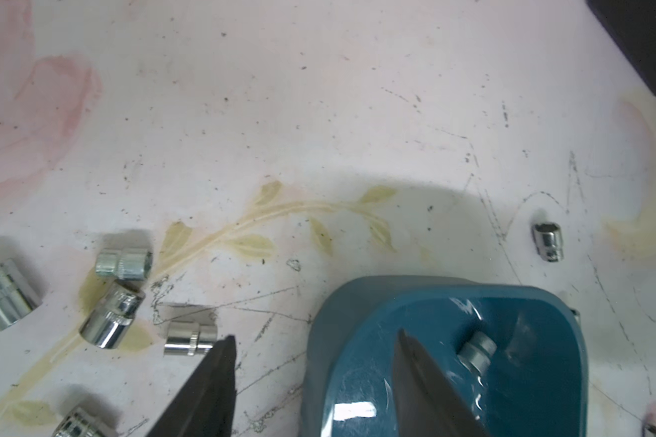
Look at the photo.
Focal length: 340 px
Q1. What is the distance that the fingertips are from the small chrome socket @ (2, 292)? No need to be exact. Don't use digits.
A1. Fifteen centimetres.

